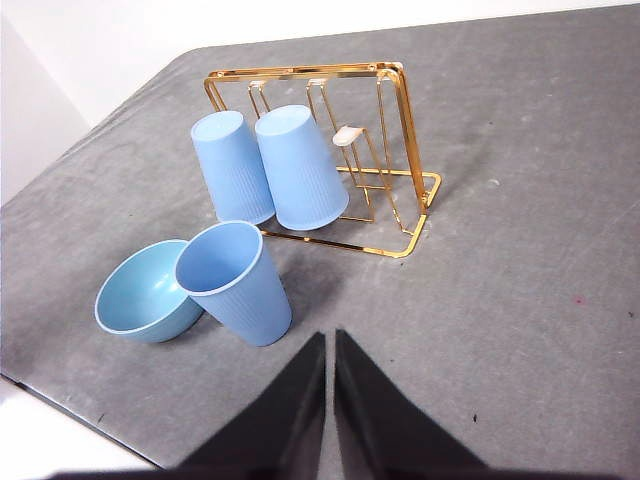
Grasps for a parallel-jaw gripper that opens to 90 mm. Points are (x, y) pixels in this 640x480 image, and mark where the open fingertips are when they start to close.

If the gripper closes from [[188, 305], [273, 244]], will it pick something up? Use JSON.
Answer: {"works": true}

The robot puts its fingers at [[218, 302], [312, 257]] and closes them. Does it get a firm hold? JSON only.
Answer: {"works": false, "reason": "finger_hits_object"}

